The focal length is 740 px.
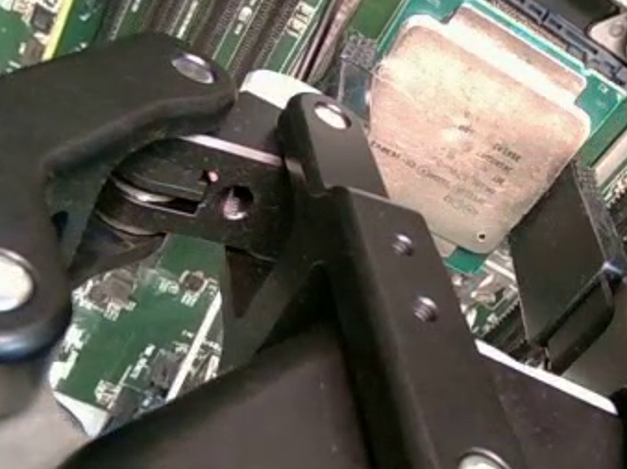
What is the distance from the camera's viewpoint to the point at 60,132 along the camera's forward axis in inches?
3.37

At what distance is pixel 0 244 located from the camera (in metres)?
0.07

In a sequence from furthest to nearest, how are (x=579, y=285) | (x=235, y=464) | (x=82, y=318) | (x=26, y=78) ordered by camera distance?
(x=82, y=318) > (x=579, y=285) > (x=26, y=78) > (x=235, y=464)

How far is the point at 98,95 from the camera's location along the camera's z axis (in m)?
0.10

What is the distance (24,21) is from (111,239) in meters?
0.08

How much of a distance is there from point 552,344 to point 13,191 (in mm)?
95

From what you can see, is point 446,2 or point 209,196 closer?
point 209,196

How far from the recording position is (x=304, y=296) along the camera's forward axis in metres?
0.10

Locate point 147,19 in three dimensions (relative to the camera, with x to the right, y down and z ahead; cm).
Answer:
(-3.4, -4.5, 15.9)

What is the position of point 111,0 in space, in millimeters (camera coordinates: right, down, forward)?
(-40, -47, 156)

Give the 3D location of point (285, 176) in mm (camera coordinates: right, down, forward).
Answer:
(-4, -9, 112)

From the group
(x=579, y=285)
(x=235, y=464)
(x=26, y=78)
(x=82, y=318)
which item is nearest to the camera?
(x=235, y=464)

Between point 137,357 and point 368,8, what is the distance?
0.408ft

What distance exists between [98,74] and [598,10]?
0.10m

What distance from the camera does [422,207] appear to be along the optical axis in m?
0.16

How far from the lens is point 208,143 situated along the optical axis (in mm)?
108

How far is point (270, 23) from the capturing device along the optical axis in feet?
0.52

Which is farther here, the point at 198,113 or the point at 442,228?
the point at 442,228

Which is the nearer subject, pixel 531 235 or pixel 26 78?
pixel 26 78

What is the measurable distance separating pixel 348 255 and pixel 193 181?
3.4 centimetres

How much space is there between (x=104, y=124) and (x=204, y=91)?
0.02 meters

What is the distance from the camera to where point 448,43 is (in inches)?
5.37

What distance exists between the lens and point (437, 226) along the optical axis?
0.16 meters
